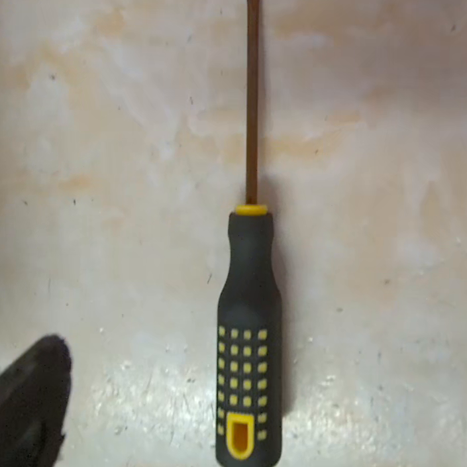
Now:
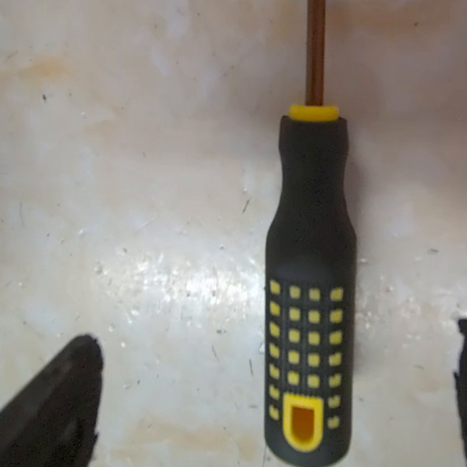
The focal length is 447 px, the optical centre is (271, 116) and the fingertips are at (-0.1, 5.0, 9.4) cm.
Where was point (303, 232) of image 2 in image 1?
[241, 289]
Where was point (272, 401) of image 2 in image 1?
[219, 420]
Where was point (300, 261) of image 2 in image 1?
[238, 310]
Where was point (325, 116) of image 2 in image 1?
[258, 212]
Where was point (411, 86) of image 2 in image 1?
[316, 192]
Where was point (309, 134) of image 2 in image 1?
[247, 223]
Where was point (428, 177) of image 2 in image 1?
[331, 255]
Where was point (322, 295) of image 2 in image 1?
[253, 334]
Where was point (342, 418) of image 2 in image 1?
[269, 433]
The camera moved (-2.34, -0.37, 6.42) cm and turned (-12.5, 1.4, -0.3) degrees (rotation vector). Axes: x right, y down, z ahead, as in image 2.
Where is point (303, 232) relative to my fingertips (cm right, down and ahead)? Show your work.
Match in image 1: (241, 289)
Lens distortion: small
Corrected for the turn = (241, 289) rotated by (12.5, -1.4, 0.3) degrees = (231, 184)
Shift in x = 231 - 303 = -72 px
Pixels from centre = 231 - 271 = -40 px
Depth = (focal length · move right - pixels from centre · move ahead) / shift = (447 · (-2.34) - (-40) · 6.42) / (-72) = (-1045.98 - (-256.8)) / (-72) = -789.18 / (-72) = 11.0 cm
Right of the camera ≈ 0.8 cm
Down from the camera ≈ 2.7 cm
From the fingertips = (right, down, depth) - fingertips = (0.8, 2.7, 11.0) - (-0.1, 5.0, 9.4) = (0.9, -2.3, 1.6) cm
Would closing now pinch that exact spot? no
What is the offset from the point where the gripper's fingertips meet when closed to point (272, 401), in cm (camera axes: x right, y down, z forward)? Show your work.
Match in image 1: (219, 420)
Lens distortion: small
Corrected for the turn = (219, 420) rotated by (12.5, -1.4, 0.3) degrees = (213, 294)
Shift in y = 294 - 401 = -107 px
Pixels from centre = 294 - 116 = 178 px
Depth = (focal length · move down - pixels from centre · move ahead) / shift = (447 · (-0.37) - 178 · 6.42) / (-107) = (-165.39 - 1142.76) / (-107) = -1308.15 / (-107) = 12.2 cm
Right of the camera ≈ 0.0 cm
Down from the camera ≈ 7.3 cm
From the fingertips = (right, down, depth) - fingertips = (0.0, 7.3, 12.2) - (-0.1, 5.0, 9.4) = (0.1, 2.3, 2.8) cm
Would closing now pinch that exact spot? no
